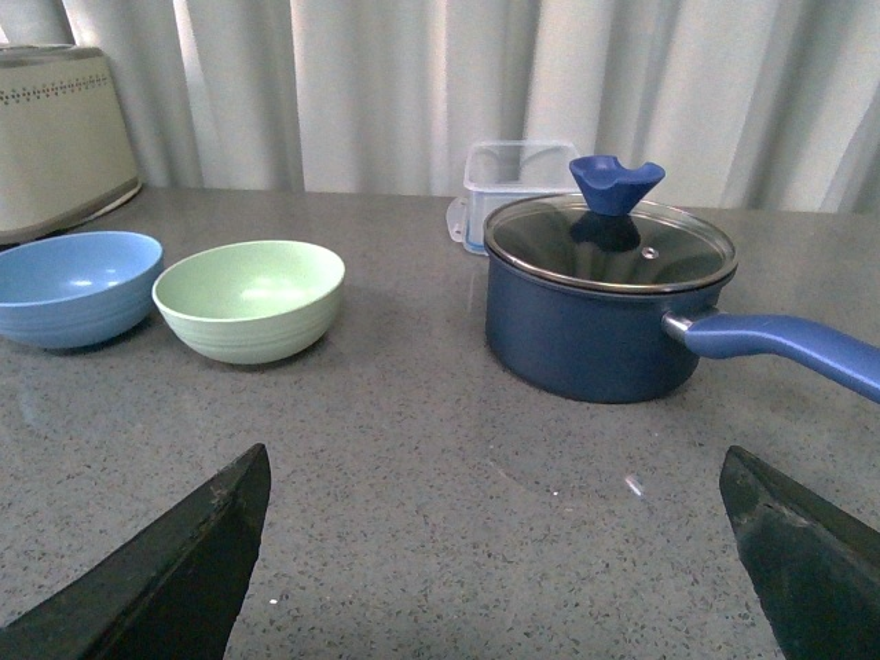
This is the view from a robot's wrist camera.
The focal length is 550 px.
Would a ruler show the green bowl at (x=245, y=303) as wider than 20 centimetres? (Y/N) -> N
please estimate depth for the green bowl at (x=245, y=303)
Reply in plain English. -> It's about 46 centimetres away.
